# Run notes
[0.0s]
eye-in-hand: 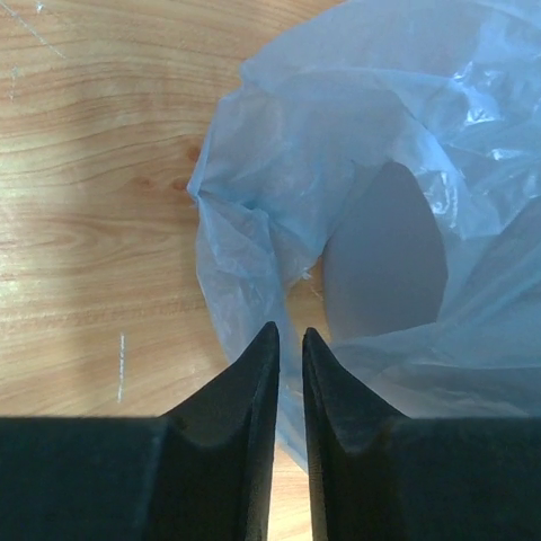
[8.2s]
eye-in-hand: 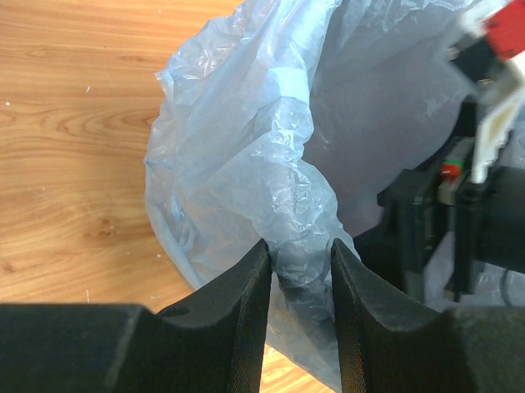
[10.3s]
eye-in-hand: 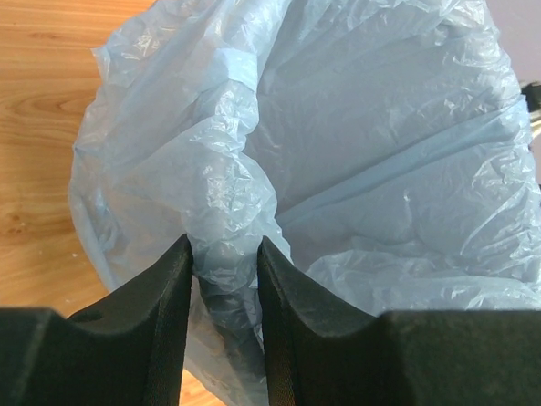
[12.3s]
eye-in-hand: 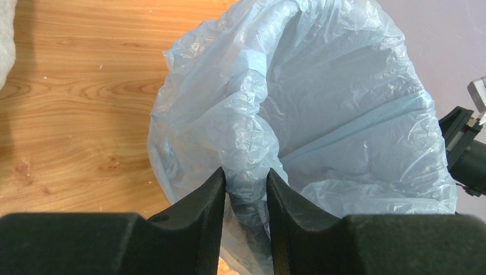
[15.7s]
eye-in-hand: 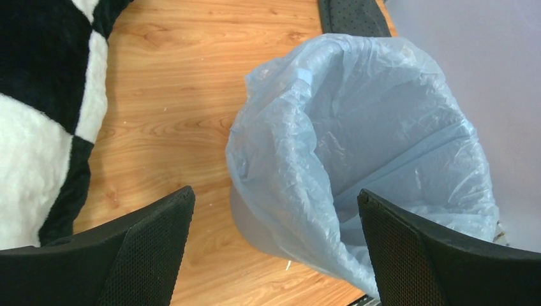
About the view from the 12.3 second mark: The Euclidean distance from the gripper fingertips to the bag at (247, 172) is 25 millimetres.
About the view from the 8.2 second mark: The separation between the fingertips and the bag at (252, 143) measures 47 millimetres.
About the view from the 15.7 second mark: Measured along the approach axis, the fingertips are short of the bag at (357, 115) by 209 millimetres.
